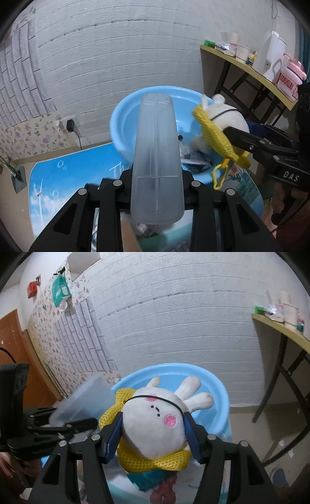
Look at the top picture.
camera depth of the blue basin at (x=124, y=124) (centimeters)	22.9
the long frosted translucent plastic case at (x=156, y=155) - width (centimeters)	3.1
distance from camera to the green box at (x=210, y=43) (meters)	0.488
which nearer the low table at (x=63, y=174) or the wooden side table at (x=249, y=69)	low table
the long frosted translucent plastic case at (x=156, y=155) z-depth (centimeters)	7.7
